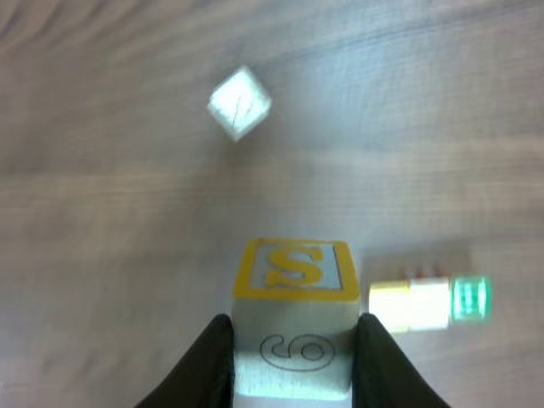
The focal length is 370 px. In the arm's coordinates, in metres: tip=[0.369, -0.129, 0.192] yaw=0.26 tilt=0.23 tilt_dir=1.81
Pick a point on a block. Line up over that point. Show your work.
Block: at (294, 313)
Going straight down, the gripper lands at: (284, 334)
Error right in the picture ~ 0.002 m
Error up in the picture ~ 0.011 m
Picture right, in the arm's axes = (cos(yaw), sin(yaw)) = (cos(0.26), sin(0.26)) = (0.966, 0.257)
Picture up, in the arm's axes = (-sin(yaw), cos(yaw)) = (-0.257, 0.966)
Move = error right * picture right + error up * picture up = 0.002 * (0.966, 0.257) + 0.011 * (-0.257, 0.966) = (-0.001, 0.011) m
New position = tip + move = (0.369, -0.129) + (-0.001, 0.011) = (0.368, -0.118) m
Length of the move = sqrt((-0.001)**2 + 0.011**2) = 0.011 m
Lined up before moving (within 0.02 m)? 0.011 < 0.02, so yes
